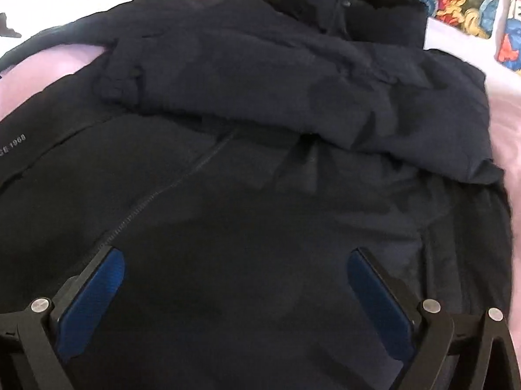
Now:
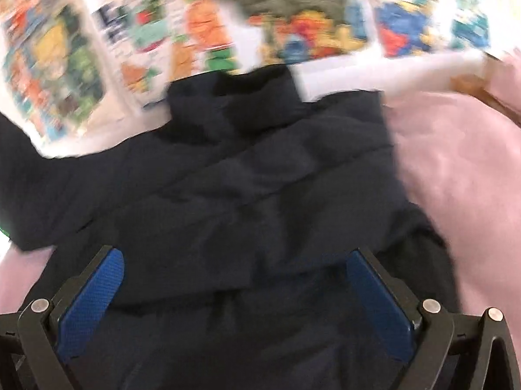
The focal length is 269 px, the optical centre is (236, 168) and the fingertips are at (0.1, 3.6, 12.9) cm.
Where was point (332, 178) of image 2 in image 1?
[443, 101]
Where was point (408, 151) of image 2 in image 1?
[496, 132]
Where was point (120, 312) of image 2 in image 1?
[173, 120]
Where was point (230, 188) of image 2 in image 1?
[343, 56]
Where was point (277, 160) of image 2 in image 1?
[393, 62]
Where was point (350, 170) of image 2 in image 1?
[459, 105]
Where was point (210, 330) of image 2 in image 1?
[284, 175]
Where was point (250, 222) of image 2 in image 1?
[365, 88]
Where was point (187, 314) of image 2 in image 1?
[258, 149]
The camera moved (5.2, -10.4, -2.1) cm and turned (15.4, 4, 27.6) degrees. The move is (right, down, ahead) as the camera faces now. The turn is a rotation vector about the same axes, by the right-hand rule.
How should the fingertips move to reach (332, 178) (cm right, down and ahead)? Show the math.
Same point in image 1: (443, 101)
Lens distortion: too large to triangulate
Estimated depth ≈ 26.4 cm
Right of the camera ≈ 9.9 cm
Down from the camera ≈ 1.0 cm
From the fingertips = (right, down, depth) − fingertips = (9.9, 1.0, 26.4) − (0.1, 3.6, 12.9) = (9.8, -2.6, 13.5) cm
Between the fingers? no
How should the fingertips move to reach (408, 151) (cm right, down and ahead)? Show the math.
Same point in image 1: (496, 132)
Lens distortion: too large to triangulate
Estimated depth ≈ 27.6 cm
Right of the camera ≈ 20.8 cm
Down from the camera ≈ -2.1 cm
From the fingertips = (right, down, depth) − fingertips = (20.8, -2.1, 27.6) − (0.1, 3.6, 12.9) = (20.7, -5.7, 14.7) cm
Between the fingers? no
